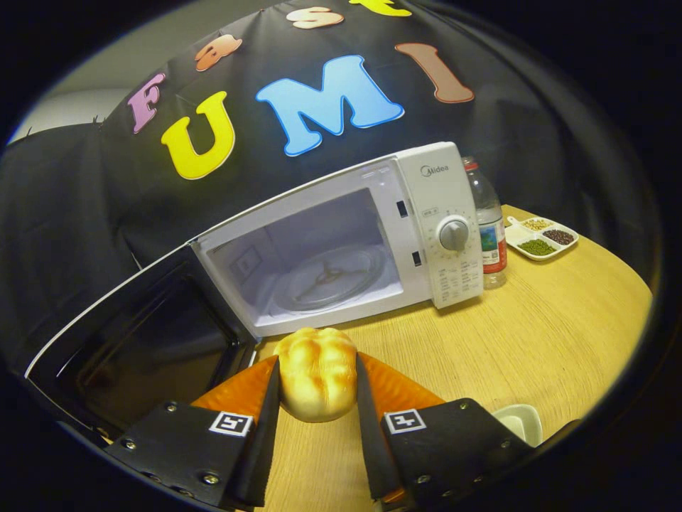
1. What is the distance between the camera and the surface at (464, 289)? Reply in plain English.
The surface at (464, 289) sits about 0.296 m away.
2. What is the distance between the camera and the surface at (169, 190)? Reply in plain English.
The surface at (169, 190) sits about 0.622 m away.
3. What is the distance between the camera and the surface at (452, 301)? Reply in plain English.
The surface at (452, 301) sits about 0.306 m away.
4. What is the distance between the camera and the bread roll located at (317, 377)? Reply in plain English.
The bread roll located at (317, 377) sits about 0.110 m away.
